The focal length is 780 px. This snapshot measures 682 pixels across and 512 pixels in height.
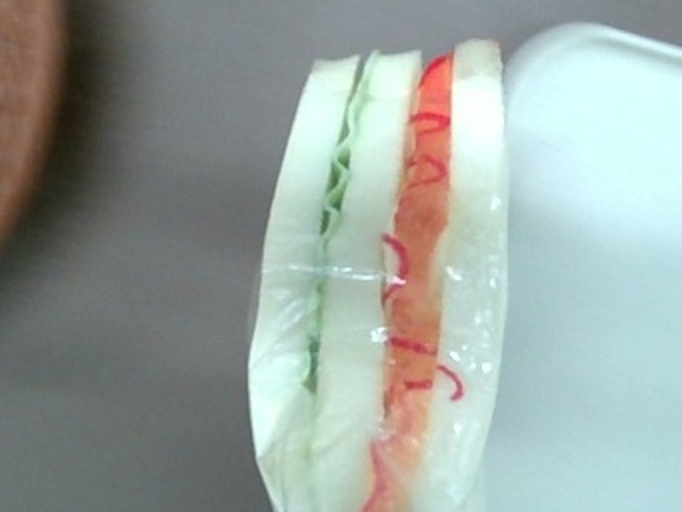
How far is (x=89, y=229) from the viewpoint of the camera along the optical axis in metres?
0.336

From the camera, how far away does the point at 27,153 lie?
10.64 inches

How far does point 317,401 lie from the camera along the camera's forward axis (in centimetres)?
13.7

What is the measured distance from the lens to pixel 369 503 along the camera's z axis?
12.6cm

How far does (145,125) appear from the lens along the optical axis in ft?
1.057

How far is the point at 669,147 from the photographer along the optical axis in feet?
0.983

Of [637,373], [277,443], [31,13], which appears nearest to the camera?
[277,443]

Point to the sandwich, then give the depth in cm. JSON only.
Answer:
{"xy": [383, 337], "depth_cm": 13.9}

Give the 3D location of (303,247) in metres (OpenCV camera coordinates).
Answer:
(-0.007, -0.002, 0.156)

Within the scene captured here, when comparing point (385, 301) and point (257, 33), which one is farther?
point (257, 33)

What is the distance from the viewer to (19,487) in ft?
1.220

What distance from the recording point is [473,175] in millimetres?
157

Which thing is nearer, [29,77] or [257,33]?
[29,77]

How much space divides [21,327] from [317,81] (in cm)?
22.0

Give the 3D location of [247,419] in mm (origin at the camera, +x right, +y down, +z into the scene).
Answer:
(-41, 73, 351)

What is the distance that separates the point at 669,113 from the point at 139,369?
248 mm

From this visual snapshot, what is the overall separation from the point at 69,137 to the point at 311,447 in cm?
23.4

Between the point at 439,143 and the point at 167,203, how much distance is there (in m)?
0.189
